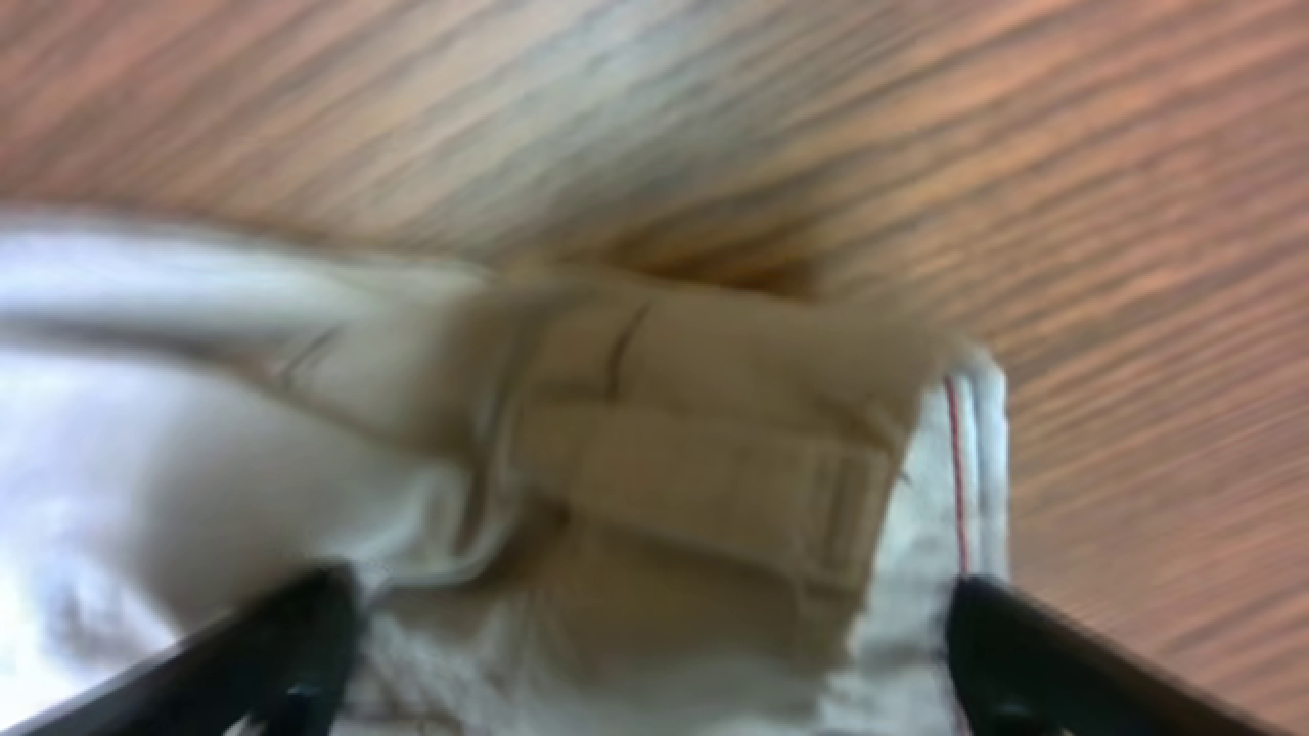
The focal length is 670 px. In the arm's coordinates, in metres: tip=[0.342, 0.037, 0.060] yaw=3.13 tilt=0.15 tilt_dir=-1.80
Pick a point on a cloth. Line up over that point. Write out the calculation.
Cloth: at (647, 481)
Spot straight below the gripper: (642, 481)
Offset right in the picture ≈ 0.001 m
Offset up in the picture ≈ -0.001 m
Picture right, in the arm's axes = (cos(yaw), sin(yaw)) = (cos(3.13), sin(3.13)) = (-1.000, 0.012)
Picture up, in the arm's axes = (-sin(yaw), cos(yaw)) = (-0.012, -1.000)
Move = offset right × picture right + offset up × picture up = 0.001 × (-1.000, 0.012) + (-0.001) × (-0.012, -1.000) = (-0.001, 0.001) m
Target = tip + move = (0.342, 0.037) + (-0.001, 0.001) = (0.341, 0.038) m
Distance to move = √((-0.001)² + 0.001²) = 0.001 m
Lined up to begin with (within 0.02 m)? 0.001 < 0.02, so yes
